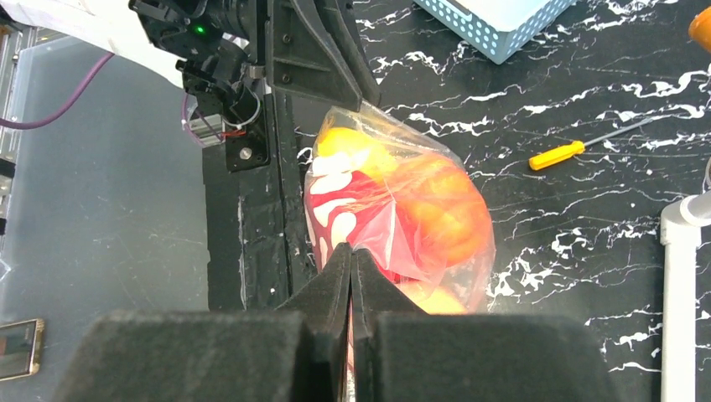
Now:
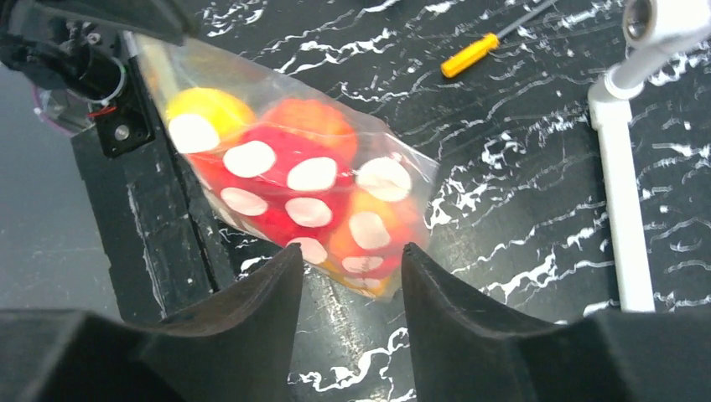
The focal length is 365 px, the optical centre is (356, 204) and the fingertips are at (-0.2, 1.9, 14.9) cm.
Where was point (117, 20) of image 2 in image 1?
[315, 94]
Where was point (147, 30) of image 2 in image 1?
[335, 100]
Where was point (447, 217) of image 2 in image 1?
[510, 290]
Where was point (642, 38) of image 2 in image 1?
out of view
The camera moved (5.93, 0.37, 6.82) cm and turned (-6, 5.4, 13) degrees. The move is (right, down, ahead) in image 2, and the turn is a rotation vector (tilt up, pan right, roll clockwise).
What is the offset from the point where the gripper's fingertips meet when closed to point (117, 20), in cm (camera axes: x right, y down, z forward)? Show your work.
Match in image 1: (315, 94)
Lens distortion: small
Without the rotation = (315, 94) rotated by (6, -5.4, -13) degrees = (248, 66)
Parallax in x = 248 - 117 = 131 px
Pixels from centre = 248 - 356 = -108 px
Depth = (focal length * move right - pixels from centre * move ahead) / parallax = (365 * 5.93 - (-108) * 6.82) / 131 = (2164.45 - (-736.56)) / 131 = 2901.01 / 131 = 22.1 cm
Right of the camera: about -14.7 cm
Down from the camera: about -11.3 cm
From the fingertips = (right, down, depth) - fingertips = (-14.7, -11.3, 22.1) - (-0.2, 1.9, 14.9) = (-14.5, -13.2, 7.2) cm
Between the fingers? no
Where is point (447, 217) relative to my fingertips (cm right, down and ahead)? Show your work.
Match in image 1: (510, 290)
Lens distortion: small
Without the rotation = (510, 290) rotated by (6, -5.4, -13) degrees = (480, 217)
Parallax in x = 480 - 447 = 33 px
Pixels from centre = 480 - 356 = 124 px
Depth = (focal length * move right - pixels from centre * move ahead) / parallax = (365 * 5.93 - 124 * 6.82) / 33 = (2164.45 - 845.68) / 33 = 1318.77 / 33 = 40.0 cm
Right of the camera = (x - centre x) * depth / focal length = (447 - 356) * 40.0 / 365 = 10.0 cm
Down from the camera = (y - centre y) * depth / focal length = (217 - 204) * 40.0 / 365 = 1.4 cm
From the fingertips = (right, down, depth) - fingertips = (10.0, 1.4, 40.0) - (-0.2, 1.9, 14.9) = (10.2, -0.5, 25.1) cm
Between the fingers? no
